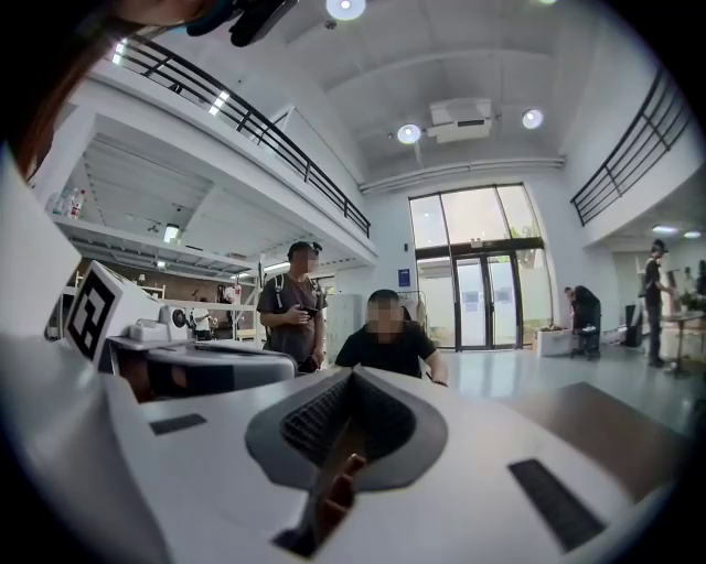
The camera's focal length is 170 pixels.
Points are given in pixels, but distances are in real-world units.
Please estimate how far pixel [371, 206] lies from pixel [206, 243]. 4.15m
Hey, which is nearer the camera, pixel [285, 137] or pixel [206, 243]? pixel [285, 137]
Pixel [371, 206] is less than 1.8m from camera, true? True or false? false
